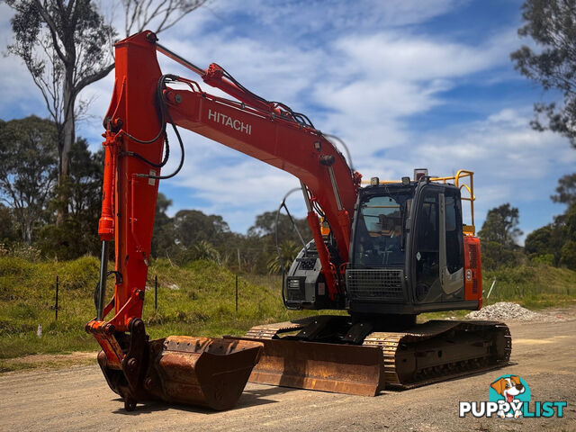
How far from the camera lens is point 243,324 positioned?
17.2 meters

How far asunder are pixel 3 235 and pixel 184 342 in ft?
101

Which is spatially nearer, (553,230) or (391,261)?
(391,261)

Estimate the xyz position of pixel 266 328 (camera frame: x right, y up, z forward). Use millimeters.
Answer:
(-340, -1802, 10164)

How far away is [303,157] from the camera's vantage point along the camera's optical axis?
30.6 ft

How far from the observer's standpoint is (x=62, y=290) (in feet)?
61.5

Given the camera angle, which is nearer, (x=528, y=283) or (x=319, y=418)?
(x=319, y=418)

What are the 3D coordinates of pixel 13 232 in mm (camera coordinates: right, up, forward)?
(-15636, -950, 36062)

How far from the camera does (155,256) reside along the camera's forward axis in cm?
3181

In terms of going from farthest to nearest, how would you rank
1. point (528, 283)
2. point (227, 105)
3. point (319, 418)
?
point (528, 283), point (227, 105), point (319, 418)

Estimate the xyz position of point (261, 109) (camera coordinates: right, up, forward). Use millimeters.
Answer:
(-375, 1505, 8922)

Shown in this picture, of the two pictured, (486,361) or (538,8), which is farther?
(538,8)

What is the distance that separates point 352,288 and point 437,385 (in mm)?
1781

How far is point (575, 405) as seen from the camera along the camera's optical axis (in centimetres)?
740

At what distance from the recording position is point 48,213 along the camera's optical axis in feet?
109

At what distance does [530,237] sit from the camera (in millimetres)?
66625

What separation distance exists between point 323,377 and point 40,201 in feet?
122

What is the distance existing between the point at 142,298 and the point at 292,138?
3.41 m

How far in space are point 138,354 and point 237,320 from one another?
11.1 metres

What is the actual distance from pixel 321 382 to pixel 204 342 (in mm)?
1929

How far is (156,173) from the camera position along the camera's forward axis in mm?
7547

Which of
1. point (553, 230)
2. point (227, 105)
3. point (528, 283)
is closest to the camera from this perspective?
point (227, 105)

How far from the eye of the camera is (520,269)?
3944cm
